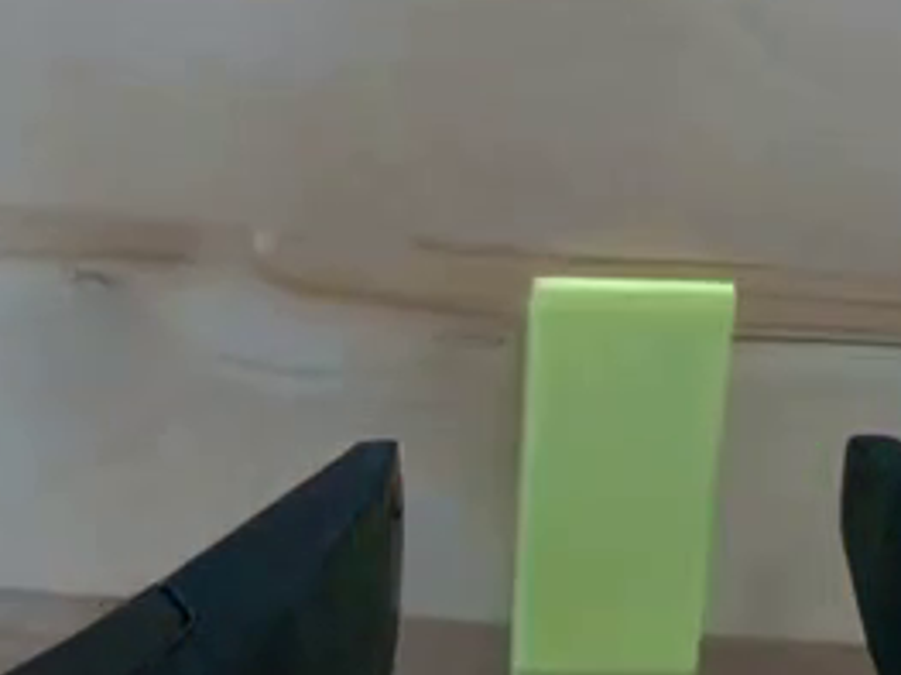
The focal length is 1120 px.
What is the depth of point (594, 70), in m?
0.11
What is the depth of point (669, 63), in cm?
11.5
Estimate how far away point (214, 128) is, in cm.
11.4
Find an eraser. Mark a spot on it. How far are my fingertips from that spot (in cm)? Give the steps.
Where the fingertips would meet: at (645, 487), depth ≈ 10.9 cm
Eraser: at (632, 337), depth ≈ 11.3 cm
Ahead = object depth - fingertip depth = 11.3 - 10.9 = 0.4 cm
Right of the fingertips ≈ -0.1 cm
Down from the fingertips ≈ -1.4 cm
Distance = √(ahead² + right² + down²) = √(0.4² + (-0.1)² + (-1.4)²) = 1.5 cm
